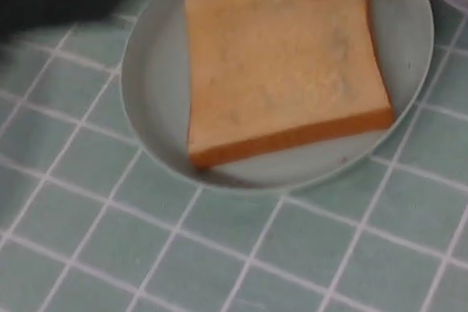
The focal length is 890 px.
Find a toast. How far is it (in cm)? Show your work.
Location: (286, 79)
Opposite edges: (189, 82), (372, 41)
Size in the image = √((372 - 189)² + (82 - 41)²) = 188 px
True size ≈ 10.5 cm
Depth = focal length × true size / size in the image = 890 × 10.5 / 188 = 49.7 cm
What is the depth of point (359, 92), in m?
0.482
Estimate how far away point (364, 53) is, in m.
0.492
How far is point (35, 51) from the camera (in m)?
0.600
